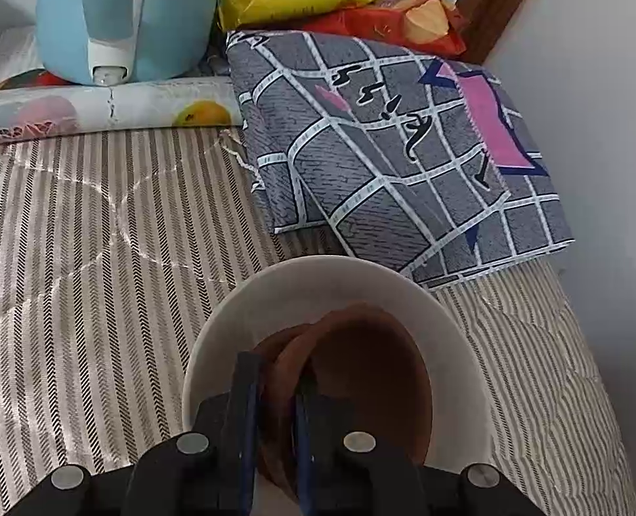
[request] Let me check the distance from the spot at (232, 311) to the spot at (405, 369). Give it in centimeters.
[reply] About 6.5 cm.
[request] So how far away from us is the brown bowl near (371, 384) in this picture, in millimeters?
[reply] About 137 mm.
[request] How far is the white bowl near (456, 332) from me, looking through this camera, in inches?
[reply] About 6.5 in.
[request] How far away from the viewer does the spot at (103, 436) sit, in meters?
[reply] About 0.142 m.
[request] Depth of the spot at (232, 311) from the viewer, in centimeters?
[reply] About 13.7 cm.
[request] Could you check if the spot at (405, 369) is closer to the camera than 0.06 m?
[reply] No.
